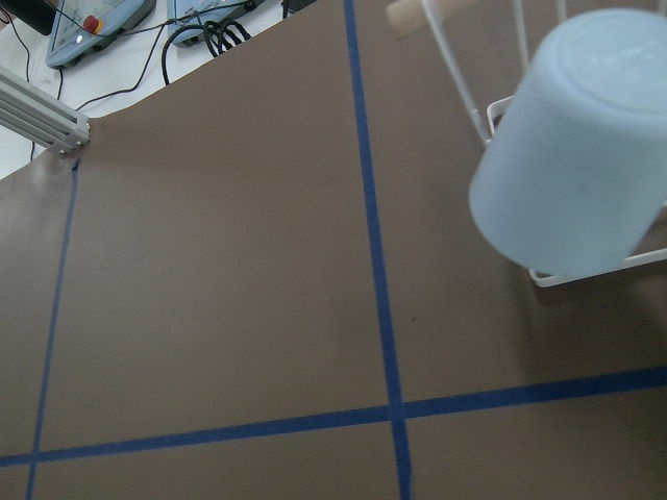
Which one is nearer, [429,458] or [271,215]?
[429,458]

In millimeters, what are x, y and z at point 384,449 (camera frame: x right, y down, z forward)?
(31, 128, 307)

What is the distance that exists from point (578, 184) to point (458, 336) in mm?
165

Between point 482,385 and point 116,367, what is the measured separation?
1.128 ft

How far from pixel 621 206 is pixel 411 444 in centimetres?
19.9

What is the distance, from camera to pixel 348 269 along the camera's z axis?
1.197ft

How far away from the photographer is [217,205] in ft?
1.517

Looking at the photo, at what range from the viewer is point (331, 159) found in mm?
408

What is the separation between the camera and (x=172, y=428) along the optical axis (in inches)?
15.79

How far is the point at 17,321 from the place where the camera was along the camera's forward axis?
1.886 ft

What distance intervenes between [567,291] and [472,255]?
0.061m

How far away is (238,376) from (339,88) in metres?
0.263

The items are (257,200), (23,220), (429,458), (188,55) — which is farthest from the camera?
(188,55)

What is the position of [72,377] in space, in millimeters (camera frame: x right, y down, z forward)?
(-266, 131, 489)

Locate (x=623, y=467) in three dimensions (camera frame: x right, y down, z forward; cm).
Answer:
(14.7, 11.1, 24.4)

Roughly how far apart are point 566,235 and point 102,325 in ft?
1.491

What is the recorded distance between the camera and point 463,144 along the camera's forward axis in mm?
350

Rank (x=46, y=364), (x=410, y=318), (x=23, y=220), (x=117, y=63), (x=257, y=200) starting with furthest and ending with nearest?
(x=117, y=63), (x=23, y=220), (x=46, y=364), (x=257, y=200), (x=410, y=318)

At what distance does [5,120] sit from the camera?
56.5cm

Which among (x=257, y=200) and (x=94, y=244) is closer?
(x=257, y=200)

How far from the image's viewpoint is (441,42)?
0.389m

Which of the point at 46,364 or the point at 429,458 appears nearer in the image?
the point at 429,458

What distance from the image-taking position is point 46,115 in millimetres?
566
